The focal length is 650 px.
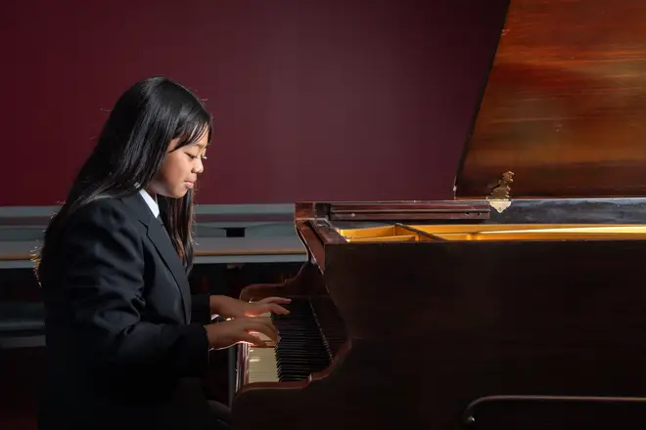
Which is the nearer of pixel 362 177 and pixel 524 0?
pixel 524 0

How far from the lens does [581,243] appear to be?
3.03 feet

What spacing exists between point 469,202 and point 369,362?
915 mm

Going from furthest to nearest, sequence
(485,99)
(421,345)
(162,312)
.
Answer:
(485,99) > (162,312) > (421,345)

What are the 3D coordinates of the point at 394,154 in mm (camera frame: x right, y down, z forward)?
(395, -331, 3580)

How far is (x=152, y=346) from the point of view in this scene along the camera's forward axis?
3.47 ft

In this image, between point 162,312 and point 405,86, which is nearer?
point 162,312

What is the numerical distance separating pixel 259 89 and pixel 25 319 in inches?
63.9

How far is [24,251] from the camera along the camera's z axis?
263cm

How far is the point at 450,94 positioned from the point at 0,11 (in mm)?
2352

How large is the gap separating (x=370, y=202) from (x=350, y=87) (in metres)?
1.90

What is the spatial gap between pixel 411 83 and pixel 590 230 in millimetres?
2076

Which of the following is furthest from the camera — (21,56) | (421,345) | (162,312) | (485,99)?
(21,56)

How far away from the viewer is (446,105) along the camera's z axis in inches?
141

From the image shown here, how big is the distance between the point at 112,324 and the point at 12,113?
2.64 meters

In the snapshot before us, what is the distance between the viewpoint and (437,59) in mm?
3557

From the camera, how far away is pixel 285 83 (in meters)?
3.47

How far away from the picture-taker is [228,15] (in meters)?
3.40

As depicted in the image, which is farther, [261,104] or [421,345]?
[261,104]

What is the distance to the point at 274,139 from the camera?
3.49 metres

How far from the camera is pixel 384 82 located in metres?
3.54

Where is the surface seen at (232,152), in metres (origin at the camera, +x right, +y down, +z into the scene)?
(-0.48, -0.33, 3.48)

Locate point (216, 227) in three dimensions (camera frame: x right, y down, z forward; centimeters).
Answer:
(-54, 6, 334)
